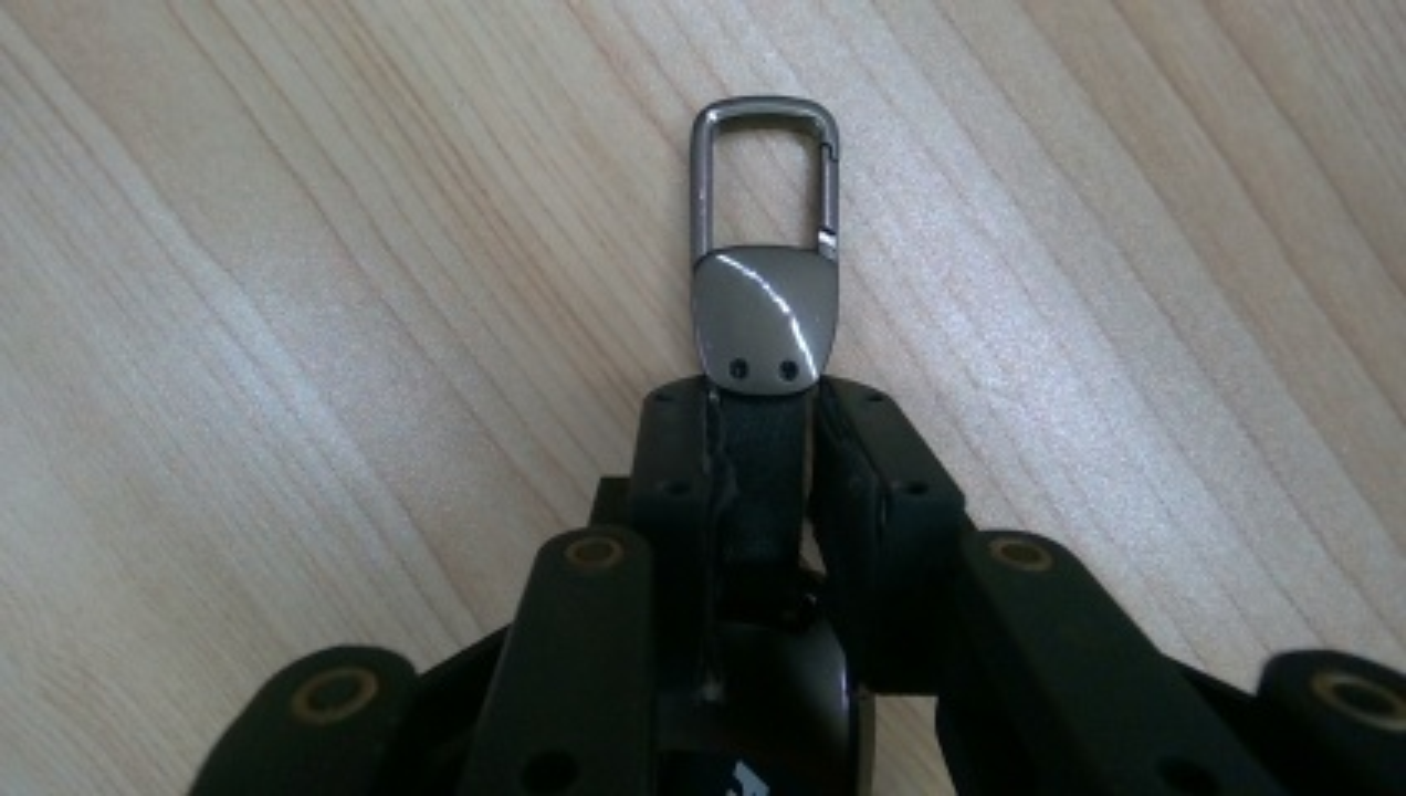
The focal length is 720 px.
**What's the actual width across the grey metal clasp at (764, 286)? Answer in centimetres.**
To grasp the grey metal clasp at (764, 286), the gripper must open about 2 centimetres.

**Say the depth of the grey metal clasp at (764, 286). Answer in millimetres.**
The camera is separated from the grey metal clasp at (764, 286) by 85 millimetres.

